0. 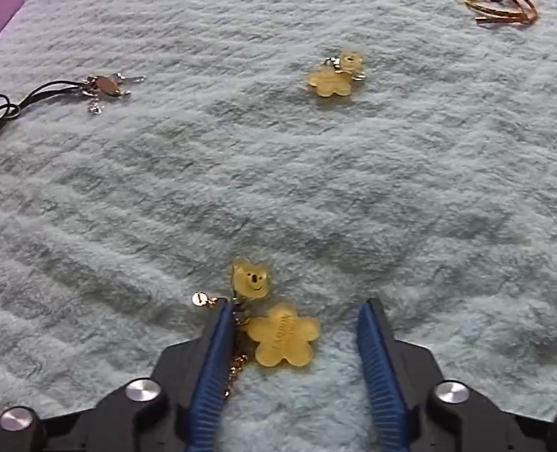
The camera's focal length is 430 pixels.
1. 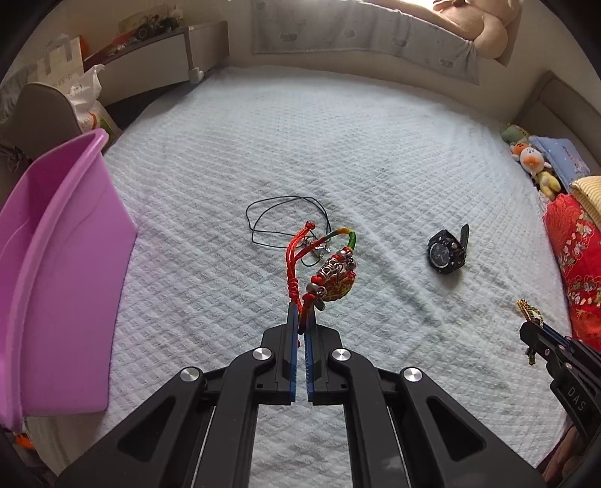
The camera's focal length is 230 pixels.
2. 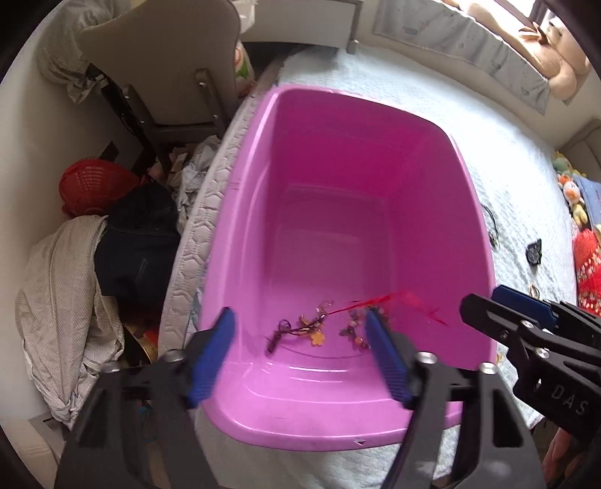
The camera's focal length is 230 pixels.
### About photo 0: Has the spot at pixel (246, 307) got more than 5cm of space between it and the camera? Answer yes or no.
Yes

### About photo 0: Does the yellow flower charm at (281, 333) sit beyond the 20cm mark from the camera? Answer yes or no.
No

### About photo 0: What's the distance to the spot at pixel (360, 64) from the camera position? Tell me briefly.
Looks like 18.8cm.

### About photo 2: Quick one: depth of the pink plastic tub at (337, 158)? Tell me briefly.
Estimated at 32.9cm.

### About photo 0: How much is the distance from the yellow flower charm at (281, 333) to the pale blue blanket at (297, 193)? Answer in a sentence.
I get 5.2cm.

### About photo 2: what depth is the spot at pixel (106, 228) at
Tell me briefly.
Somewhere near 44.8cm.

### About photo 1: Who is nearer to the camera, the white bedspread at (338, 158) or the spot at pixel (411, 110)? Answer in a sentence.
The nearer one is the white bedspread at (338, 158).

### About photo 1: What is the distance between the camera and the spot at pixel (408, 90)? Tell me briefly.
74.8cm or so.

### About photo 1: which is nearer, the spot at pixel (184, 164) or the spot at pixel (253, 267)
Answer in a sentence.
Pretty sure it's the spot at pixel (253, 267).

